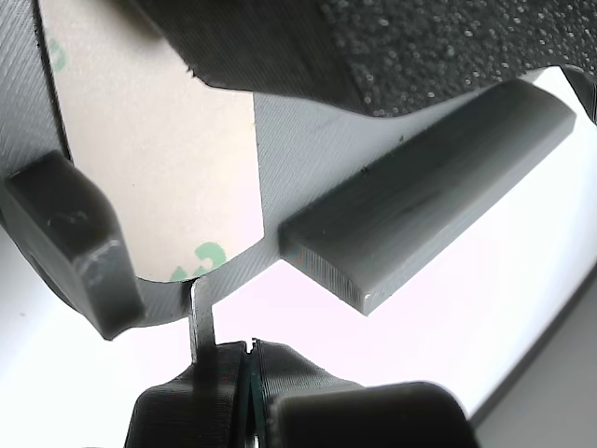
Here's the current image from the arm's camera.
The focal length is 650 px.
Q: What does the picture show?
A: A close-up of a grey plastic-looking part with raised blocks and a pale beige patch with green marks, over a bright white surface, with dark gripper parts at the edge.
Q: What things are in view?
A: Grey part with raised blocks, beige patch with green marks, dark textured piece, dark gripper tips, white surface
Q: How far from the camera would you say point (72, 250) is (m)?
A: That's 0.060 m.
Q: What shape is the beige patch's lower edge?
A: It is curved and rounded.
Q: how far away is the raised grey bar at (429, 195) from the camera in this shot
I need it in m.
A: Depth: 0.126 m.
